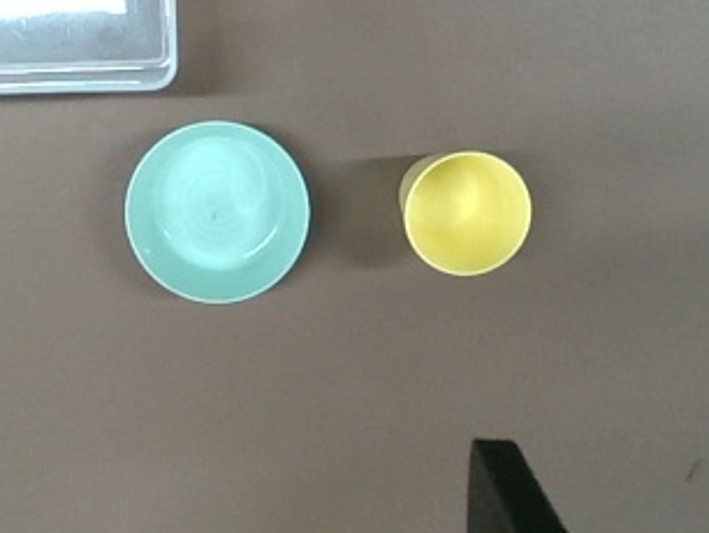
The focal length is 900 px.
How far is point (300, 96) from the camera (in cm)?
62.2
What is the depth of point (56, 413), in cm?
64.2
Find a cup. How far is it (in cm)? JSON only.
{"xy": [464, 200], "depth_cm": 59.8}
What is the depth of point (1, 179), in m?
0.624
